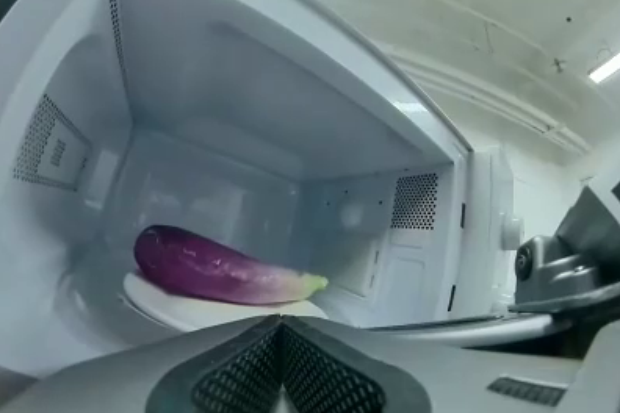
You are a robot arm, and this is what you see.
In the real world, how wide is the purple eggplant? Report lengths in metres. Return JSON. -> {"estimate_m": 0.038}
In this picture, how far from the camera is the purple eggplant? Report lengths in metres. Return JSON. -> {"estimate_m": 0.150}
